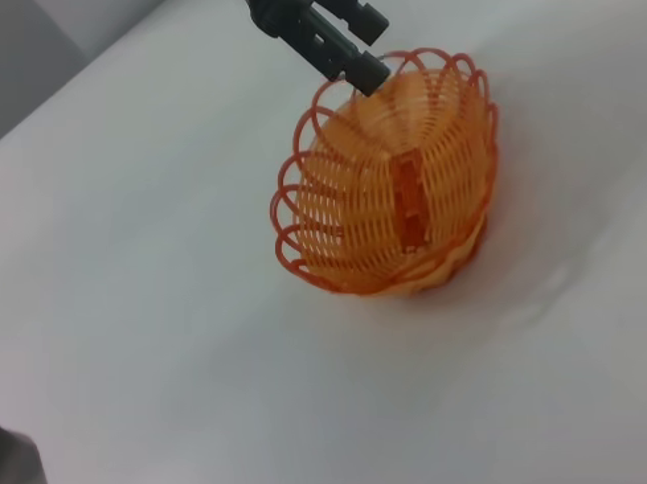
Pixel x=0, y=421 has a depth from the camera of 51.3 cm.
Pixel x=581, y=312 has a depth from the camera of 33.6 cm.
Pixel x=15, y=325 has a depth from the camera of 57.6 cm.
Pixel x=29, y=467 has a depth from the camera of 82.9 cm.
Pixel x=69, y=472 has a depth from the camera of 44.4 cm.
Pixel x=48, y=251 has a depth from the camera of 62.1 cm.
